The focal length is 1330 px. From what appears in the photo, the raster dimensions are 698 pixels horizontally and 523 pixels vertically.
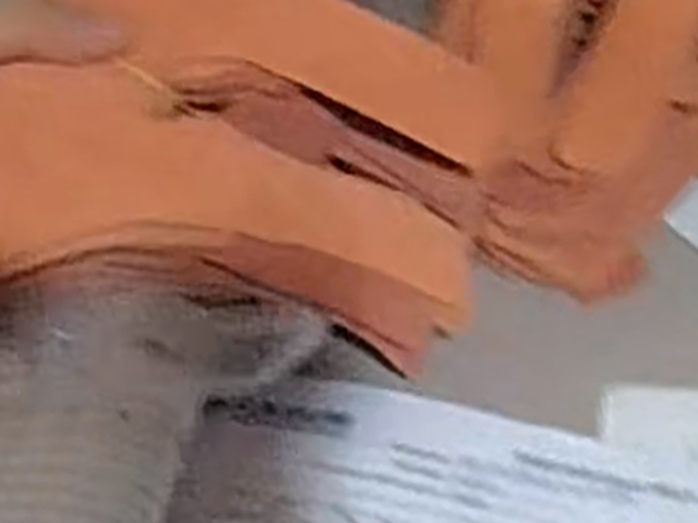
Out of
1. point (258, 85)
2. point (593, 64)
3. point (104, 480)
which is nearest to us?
point (104, 480)

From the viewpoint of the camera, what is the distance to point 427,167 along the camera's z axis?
441 mm

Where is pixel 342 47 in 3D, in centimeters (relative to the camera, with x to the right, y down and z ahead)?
(-0.2, -6.7, 41.6)

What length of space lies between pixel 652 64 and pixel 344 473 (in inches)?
7.50

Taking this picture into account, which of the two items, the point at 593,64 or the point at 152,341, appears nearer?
the point at 152,341

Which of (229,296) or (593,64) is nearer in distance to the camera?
(229,296)

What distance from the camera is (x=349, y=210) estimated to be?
1.339 feet

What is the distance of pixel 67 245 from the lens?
39.4 cm

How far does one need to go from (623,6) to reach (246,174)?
0.176 metres

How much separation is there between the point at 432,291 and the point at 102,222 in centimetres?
10.5

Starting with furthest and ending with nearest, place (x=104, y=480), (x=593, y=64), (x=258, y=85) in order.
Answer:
1. (x=593, y=64)
2. (x=258, y=85)
3. (x=104, y=480)

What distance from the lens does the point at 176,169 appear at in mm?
415

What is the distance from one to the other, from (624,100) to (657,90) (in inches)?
0.48

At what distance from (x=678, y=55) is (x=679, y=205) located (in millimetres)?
60

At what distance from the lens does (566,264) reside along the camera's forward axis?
1.547 ft

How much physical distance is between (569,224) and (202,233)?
0.143 meters

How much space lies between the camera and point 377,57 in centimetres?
41.4

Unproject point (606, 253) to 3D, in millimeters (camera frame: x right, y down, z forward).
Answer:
(92, -3, 480)

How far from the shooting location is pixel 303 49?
0.419 meters

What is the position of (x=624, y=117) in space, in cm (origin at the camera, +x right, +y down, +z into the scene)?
(10.1, -5.2, 48.8)

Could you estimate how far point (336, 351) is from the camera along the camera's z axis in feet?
1.417

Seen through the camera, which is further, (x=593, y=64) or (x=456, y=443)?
(x=593, y=64)

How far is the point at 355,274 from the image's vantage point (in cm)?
41.2
